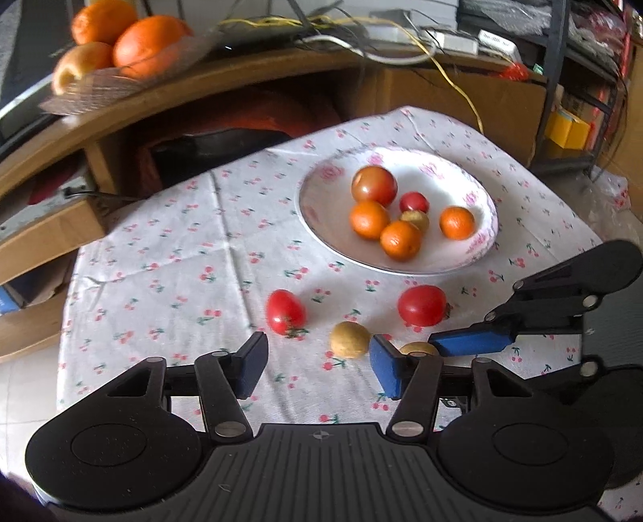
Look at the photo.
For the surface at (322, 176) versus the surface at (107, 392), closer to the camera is the surface at (107, 392).
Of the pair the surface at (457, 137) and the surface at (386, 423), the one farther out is the surface at (457, 137).
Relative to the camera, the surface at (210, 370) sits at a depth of 9.0 cm.
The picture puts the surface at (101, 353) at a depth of 19.4 cm.
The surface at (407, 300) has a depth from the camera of 19.9 cm.
